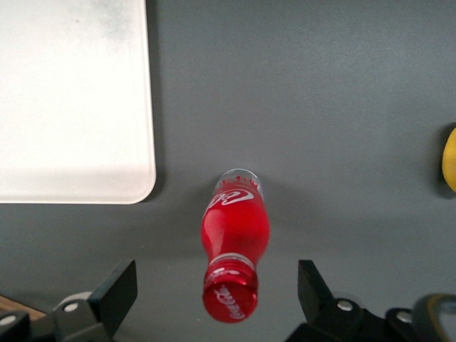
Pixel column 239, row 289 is 18.5 centimeters above the tabletop.
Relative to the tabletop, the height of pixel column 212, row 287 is 18.4 centimeters.
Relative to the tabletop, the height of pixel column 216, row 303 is 18.5 centimeters.
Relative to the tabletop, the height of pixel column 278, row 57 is 0.0 centimeters.
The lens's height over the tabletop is 29.9 centimeters.
